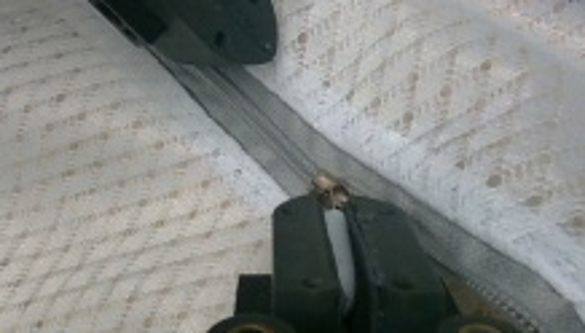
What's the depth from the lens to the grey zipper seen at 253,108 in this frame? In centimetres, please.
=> About 12.9 cm.
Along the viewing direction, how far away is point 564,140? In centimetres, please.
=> About 10.8 cm.
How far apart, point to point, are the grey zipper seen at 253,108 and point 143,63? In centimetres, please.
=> About 3.0 cm.
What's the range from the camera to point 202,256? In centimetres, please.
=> About 12.4 cm.
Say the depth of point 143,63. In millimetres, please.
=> About 138 mm.
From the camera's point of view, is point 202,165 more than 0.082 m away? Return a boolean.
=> True
